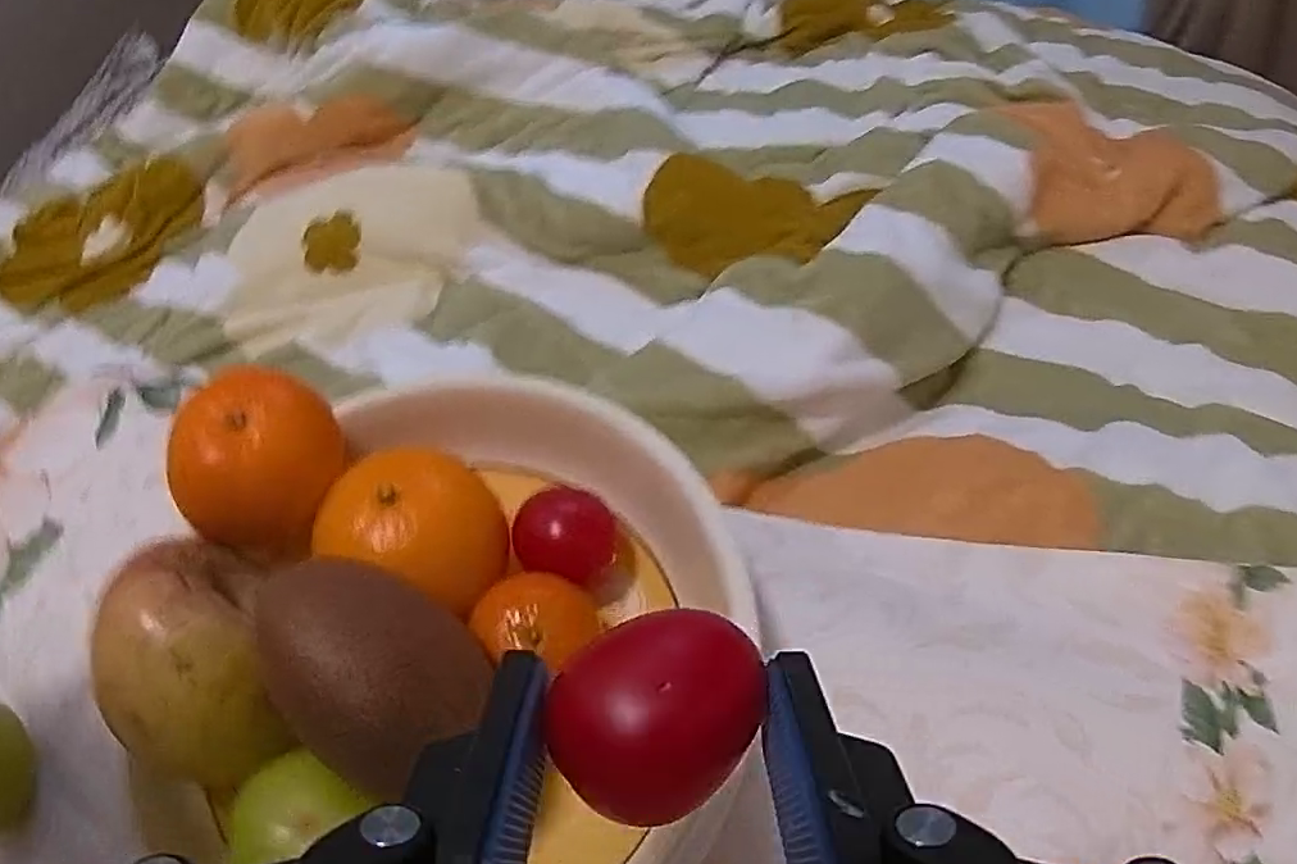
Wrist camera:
Operator: Measuring distance in pixels from the image's bottom edge, which of the kiwi or the cherry tomato at column 567, row 535 is farther?
Robot: the cherry tomato
Operator: Which side of the cherry tomato at column 567, row 535, left or right in the camera view, faces away from the kiwi?
Robot: right
Operator: If a printed copy of the photo were rotated by 180 degrees once, where would the apple be, left or right?
Robot: right
Operator: Which side of the red tomato at column 656, row 714 needs a block so the apple can't slide sideways into it, left or right, from the camera's view?
Robot: left
Operator: Of the two upright gridlines in a rule-of-thirds overlay, which one, right or left, is closer to the kiwi?
Robot: left
